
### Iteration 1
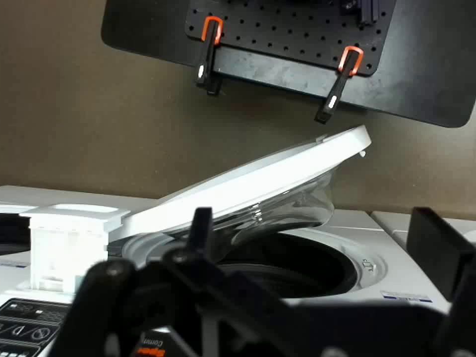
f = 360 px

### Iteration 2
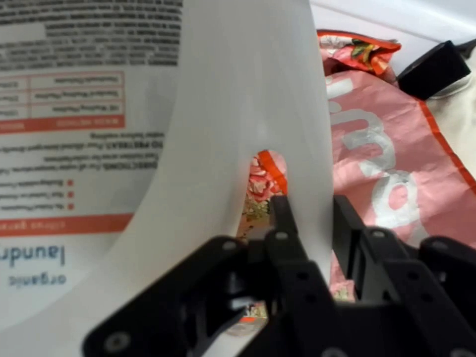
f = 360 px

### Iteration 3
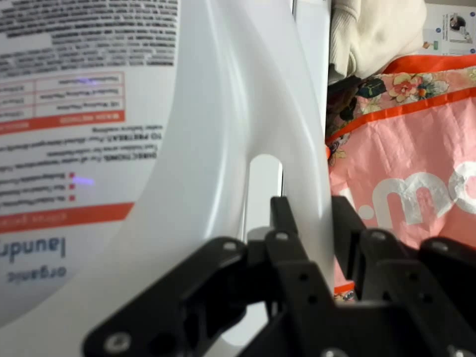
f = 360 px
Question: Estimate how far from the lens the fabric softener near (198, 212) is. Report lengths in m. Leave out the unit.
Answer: 0.13

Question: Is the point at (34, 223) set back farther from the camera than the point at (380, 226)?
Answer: No

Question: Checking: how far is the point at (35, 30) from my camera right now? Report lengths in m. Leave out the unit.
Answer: 0.13

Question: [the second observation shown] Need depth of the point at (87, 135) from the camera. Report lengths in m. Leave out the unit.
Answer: 0.12

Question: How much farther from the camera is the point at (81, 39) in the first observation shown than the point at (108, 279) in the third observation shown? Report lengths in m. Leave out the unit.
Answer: 1.28

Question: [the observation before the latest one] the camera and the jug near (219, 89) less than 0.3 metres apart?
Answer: Yes

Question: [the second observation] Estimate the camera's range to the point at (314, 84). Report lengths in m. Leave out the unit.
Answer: 0.16

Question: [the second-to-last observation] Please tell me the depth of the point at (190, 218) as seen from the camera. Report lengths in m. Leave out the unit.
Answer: 0.13

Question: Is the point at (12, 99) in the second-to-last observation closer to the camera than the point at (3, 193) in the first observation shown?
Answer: Yes

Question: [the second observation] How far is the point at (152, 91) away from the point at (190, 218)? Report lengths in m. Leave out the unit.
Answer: 0.05

